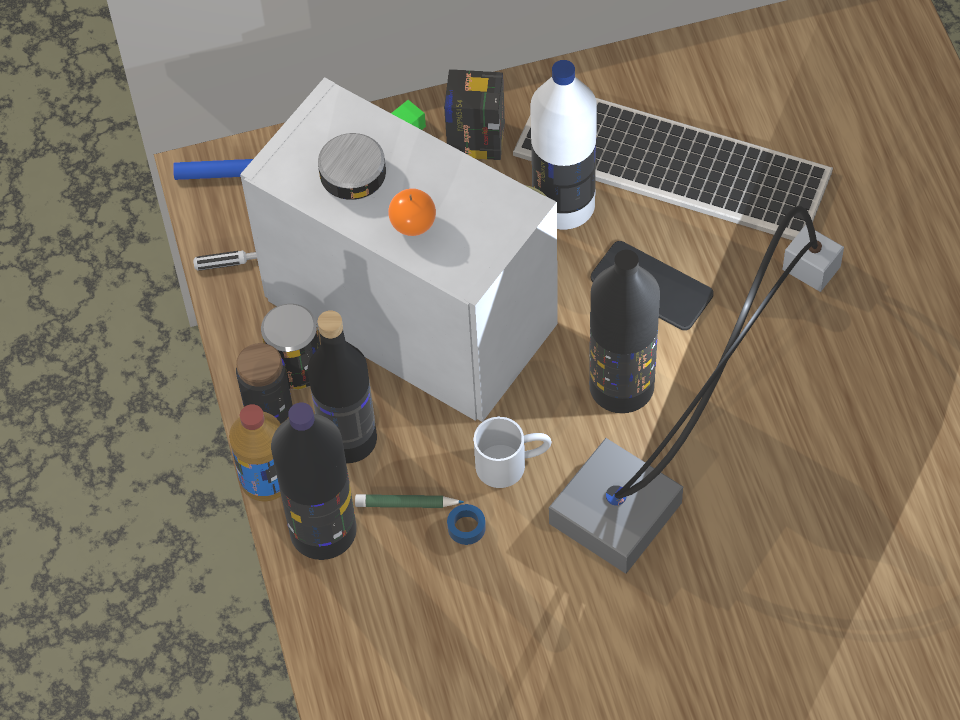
In this picture, how far from the camera is pixel (928, 658)? (Unit: m)
Approximately 3.09 metres.
Tell me which of the marker at (405, 501) and pixel (278, 106) sits nearer to the lens.
The marker at (405, 501), I think.
What's the camera depth reading for the bottle at (343, 388)? (Unit: m)
3.09 metres or so.
